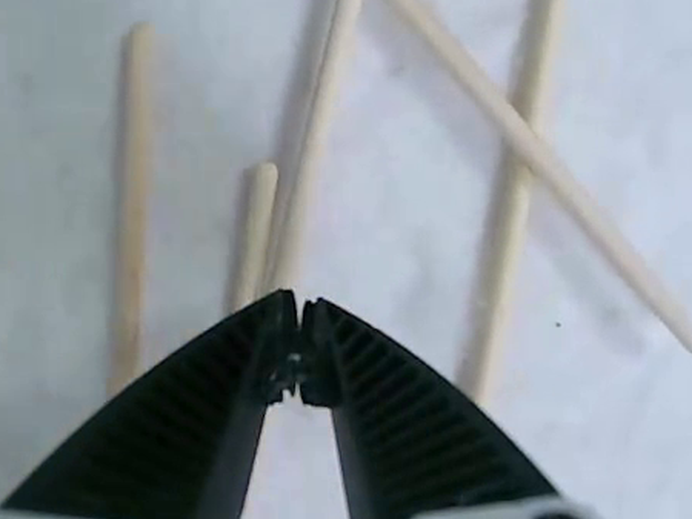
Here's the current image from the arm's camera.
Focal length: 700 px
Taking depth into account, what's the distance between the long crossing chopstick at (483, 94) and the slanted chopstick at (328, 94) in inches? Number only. 1.4
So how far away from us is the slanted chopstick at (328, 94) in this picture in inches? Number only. 6.2
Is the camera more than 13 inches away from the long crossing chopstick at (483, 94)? no
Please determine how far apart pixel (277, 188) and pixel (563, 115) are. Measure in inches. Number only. 2.6
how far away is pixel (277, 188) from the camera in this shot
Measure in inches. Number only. 6.2
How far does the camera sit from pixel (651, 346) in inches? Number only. 6.5
